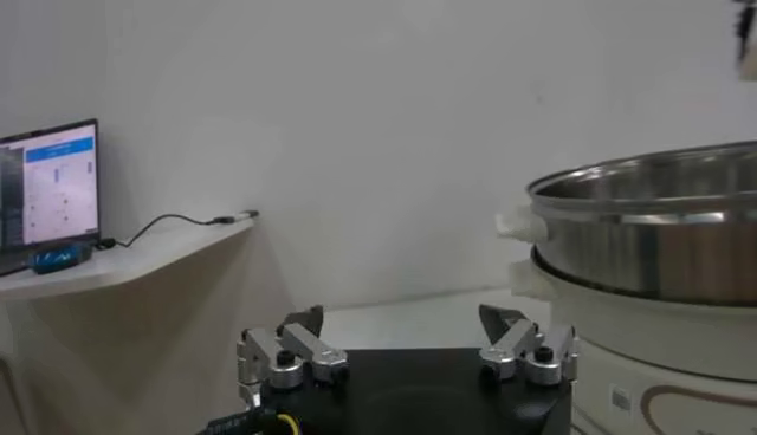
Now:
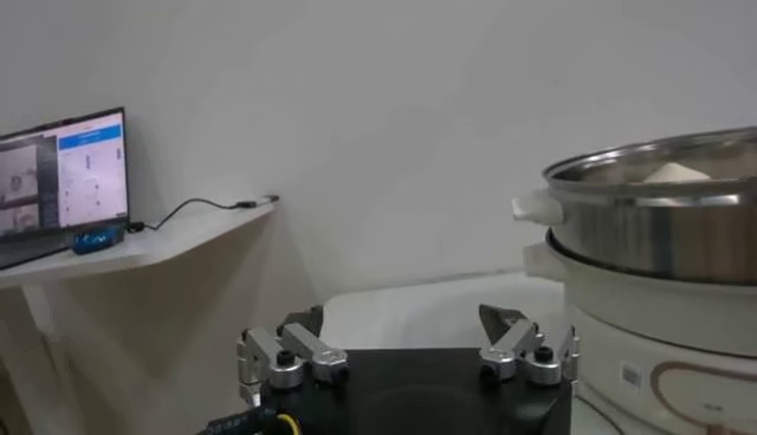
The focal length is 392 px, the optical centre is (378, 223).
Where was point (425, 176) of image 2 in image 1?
[408, 192]
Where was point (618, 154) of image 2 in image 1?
[602, 169]
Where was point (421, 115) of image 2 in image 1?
[404, 130]
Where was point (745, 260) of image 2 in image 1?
[734, 280]
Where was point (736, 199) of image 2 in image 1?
[721, 216]
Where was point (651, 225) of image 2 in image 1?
[637, 243]
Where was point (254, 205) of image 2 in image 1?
[232, 220]
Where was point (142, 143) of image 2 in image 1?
[116, 157]
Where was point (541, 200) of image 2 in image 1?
[524, 216]
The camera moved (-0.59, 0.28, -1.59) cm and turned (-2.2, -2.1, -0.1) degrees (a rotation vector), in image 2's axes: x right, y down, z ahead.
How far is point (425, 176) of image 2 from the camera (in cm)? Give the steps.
Same point in image 1: (408, 192)
Lens distortion: small
Without the rotation = (408, 192) rotated by (2.2, 2.1, 0.1) degrees = (423, 177)
Disparity in x = 423 - 425 = -2 px, too small to triangulate
Depth by eye ≈ 73.7 cm
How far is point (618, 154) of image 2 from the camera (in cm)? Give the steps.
Same point in image 1: (602, 169)
Lens distortion: small
Without the rotation = (602, 169) rotated by (2.2, 2.1, 0.1) degrees = (623, 153)
Disparity in x = 623 - 618 = 5 px, too small to triangulate
Depth by eye ≈ 48.4 cm
